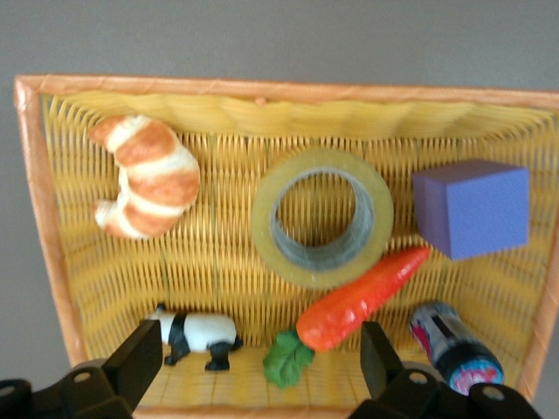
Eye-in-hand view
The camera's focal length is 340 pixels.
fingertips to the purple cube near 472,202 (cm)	18
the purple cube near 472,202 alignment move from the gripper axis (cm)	15 to the right and 6 up
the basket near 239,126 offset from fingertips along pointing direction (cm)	12
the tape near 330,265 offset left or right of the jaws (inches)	2 to the right
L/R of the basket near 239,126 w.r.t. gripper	left
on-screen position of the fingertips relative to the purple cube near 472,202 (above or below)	below
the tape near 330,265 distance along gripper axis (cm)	12
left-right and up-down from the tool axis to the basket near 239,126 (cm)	2 to the left and 12 up
